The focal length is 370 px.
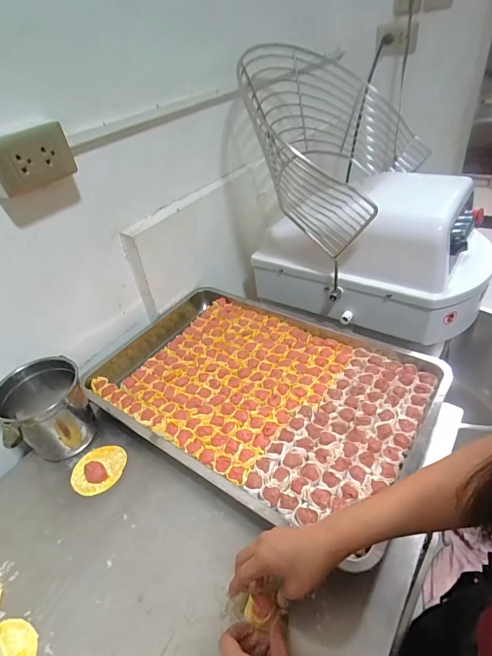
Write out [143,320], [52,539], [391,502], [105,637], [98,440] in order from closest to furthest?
[391,502], [105,637], [52,539], [98,440], [143,320]

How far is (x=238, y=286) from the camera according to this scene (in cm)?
100.7

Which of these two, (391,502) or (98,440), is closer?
(391,502)

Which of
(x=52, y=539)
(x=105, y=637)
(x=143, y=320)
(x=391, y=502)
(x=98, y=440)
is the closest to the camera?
(x=391, y=502)

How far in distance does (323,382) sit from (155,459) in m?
0.31

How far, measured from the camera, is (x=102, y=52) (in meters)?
0.88

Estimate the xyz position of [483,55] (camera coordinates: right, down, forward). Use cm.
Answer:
(60.7, -69.8, 94.4)

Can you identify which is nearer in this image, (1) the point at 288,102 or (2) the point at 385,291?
(2) the point at 385,291

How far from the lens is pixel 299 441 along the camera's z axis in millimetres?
564

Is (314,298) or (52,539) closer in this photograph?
(52,539)

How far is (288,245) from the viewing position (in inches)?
34.71

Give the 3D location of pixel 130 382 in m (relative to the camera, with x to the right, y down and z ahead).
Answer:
(-0.218, 0.103, 0.699)

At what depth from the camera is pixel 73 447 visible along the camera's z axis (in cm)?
62.9

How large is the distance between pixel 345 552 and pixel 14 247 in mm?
622

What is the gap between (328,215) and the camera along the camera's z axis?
71.7 centimetres

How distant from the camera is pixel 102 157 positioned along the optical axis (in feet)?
2.04

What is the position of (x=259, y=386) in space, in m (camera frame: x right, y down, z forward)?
(0.025, 0.104, 0.659)

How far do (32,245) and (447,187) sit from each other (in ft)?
2.92

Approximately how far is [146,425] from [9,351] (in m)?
0.26

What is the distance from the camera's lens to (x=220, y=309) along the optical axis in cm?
83.3

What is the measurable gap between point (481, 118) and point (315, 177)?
202.9cm

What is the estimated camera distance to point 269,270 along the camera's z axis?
909 millimetres

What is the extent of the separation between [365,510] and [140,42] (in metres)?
0.98
